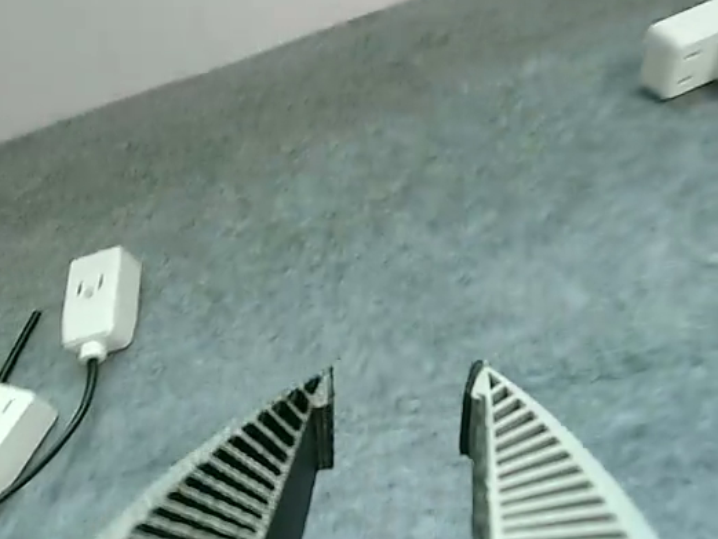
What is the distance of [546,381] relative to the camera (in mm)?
219

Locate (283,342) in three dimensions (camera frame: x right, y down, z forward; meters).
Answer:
(-0.032, 0.031, 0.264)

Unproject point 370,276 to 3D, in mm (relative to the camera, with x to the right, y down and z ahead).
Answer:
(5, 3, 274)

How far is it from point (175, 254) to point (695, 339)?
0.238 metres

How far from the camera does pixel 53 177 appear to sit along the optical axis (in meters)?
0.402

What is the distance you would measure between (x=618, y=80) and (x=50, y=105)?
368 mm

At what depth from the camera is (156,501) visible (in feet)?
0.294

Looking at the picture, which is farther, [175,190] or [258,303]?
[175,190]

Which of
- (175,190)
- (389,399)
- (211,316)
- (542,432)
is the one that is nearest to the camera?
(542,432)

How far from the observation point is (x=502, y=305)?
0.799 feet

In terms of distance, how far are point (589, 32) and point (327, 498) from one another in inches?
10.60

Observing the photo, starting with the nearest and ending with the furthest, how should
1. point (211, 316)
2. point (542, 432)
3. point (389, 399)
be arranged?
point (542, 432)
point (389, 399)
point (211, 316)

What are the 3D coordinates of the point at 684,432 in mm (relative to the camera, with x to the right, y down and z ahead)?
(101, 50, 195)

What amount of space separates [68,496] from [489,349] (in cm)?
17.5

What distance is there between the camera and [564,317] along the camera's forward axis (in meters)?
0.233

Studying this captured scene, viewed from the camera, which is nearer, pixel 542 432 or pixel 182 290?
pixel 542 432

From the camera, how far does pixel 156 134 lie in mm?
398

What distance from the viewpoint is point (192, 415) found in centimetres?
25.3

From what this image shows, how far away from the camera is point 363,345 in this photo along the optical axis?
250mm

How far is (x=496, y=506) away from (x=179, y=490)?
0.046 metres

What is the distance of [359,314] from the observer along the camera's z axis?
26.2 cm

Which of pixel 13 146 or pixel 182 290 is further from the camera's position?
pixel 13 146

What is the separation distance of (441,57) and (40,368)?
0.878 ft
